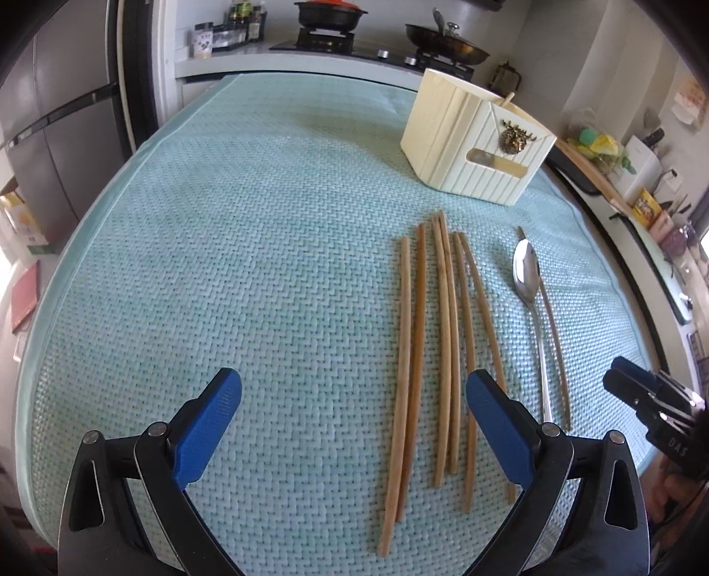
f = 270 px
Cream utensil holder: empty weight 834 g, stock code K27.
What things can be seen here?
Wooden chopsticks, a metal spoon, a cream holder, a woven table cover, pans on a stove, a fridge and gripper jaws are in view.
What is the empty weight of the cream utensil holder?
The cream utensil holder weighs 834 g when empty.
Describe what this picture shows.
A gripper with blue pads reaches over a kitchen table covered in a woven cloth, where chopsticks and a spoon lie in front of a cream-coloured holder.
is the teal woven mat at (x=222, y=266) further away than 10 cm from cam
Yes.
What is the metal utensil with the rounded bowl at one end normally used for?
Eating or stirring food
